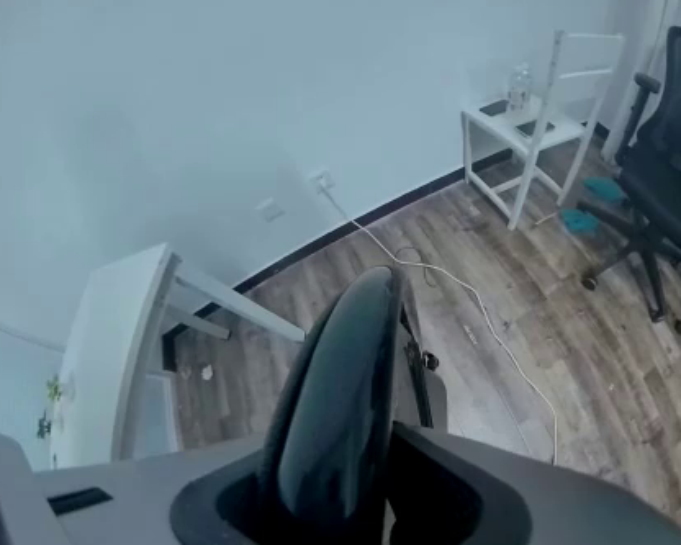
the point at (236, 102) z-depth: 709 mm
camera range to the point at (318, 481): 59 mm
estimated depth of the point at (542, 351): 759 mm
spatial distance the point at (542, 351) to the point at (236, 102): 1424 mm
